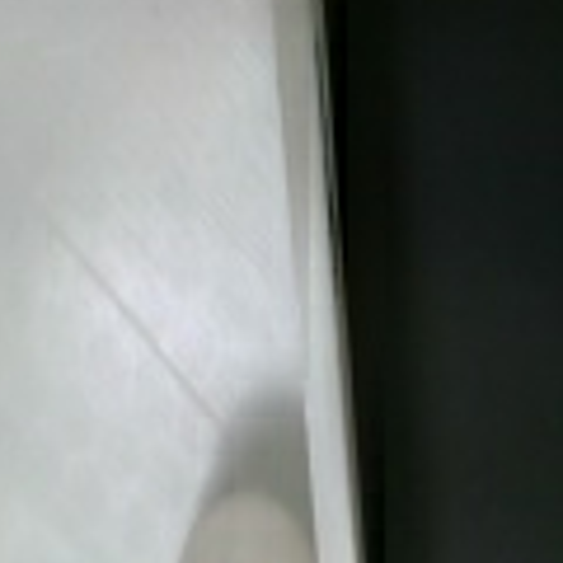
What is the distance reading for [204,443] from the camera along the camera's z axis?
0.16 metres

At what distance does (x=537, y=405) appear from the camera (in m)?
0.15

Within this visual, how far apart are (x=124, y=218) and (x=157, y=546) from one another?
0.04 meters

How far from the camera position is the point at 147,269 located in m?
0.15

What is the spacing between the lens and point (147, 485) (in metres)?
0.16

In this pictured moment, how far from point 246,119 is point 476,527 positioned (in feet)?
0.23

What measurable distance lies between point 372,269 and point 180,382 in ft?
0.14

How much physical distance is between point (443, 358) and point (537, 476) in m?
0.03

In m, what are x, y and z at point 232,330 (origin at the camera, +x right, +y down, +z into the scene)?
(-0.010, 0.006, 0.156)

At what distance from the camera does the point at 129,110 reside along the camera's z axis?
150 millimetres

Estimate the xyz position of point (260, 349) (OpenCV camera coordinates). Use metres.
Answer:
(-0.004, 0.008, 0.156)

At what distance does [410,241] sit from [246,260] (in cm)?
3.4

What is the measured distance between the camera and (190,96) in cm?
14.8

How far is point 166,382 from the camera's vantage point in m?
0.16

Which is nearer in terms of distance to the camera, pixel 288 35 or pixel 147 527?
pixel 288 35

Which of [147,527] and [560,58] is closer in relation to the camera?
[560,58]

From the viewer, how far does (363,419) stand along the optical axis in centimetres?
15.9

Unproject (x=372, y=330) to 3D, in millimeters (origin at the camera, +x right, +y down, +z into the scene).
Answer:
(19, 6, 155)

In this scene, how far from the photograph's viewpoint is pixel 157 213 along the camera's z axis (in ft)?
0.50

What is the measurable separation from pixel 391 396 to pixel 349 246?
0.069ft
